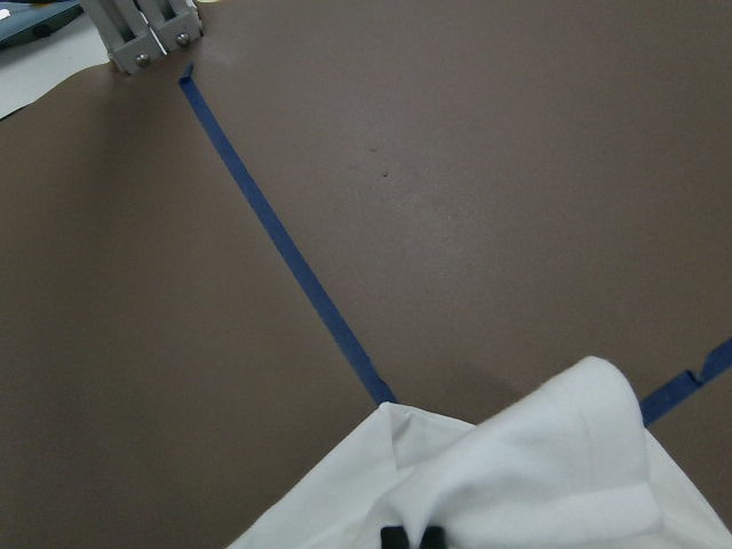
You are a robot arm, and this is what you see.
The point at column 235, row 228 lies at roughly 32 centimetres from the camera.
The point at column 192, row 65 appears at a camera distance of 39 centimetres.
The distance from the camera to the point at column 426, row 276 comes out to 29 centimetres.
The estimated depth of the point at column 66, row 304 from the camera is 31 centimetres.
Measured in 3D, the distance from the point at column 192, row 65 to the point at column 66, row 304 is 19 centimetres.
